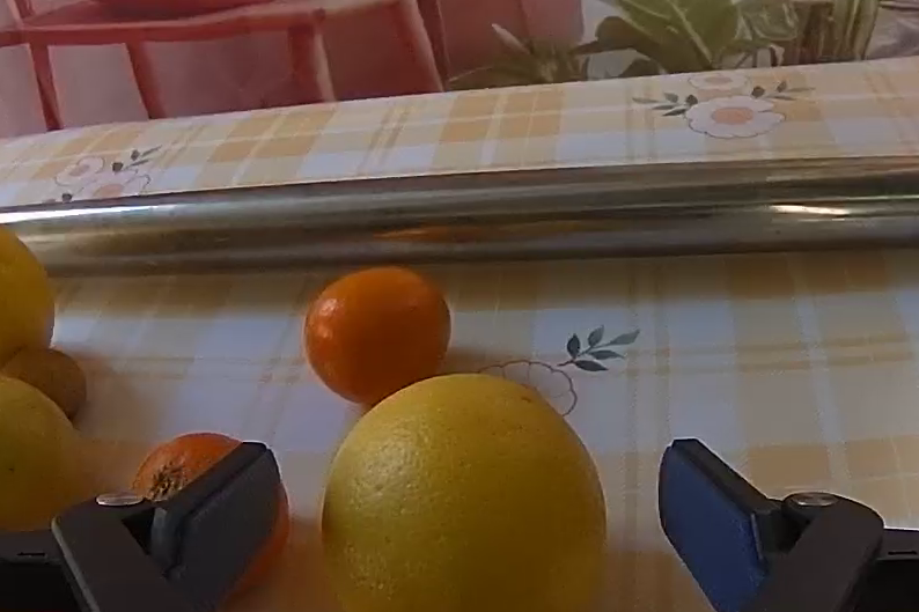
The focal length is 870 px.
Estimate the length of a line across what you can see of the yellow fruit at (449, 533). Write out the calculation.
Physical size ≈ 5.1 cm
Opposite edges: (322, 533), (604, 533)
Size in pixels = 604 - 322 = 282 px
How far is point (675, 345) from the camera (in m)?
0.232
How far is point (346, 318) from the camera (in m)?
0.220
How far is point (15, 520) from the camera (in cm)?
19.0
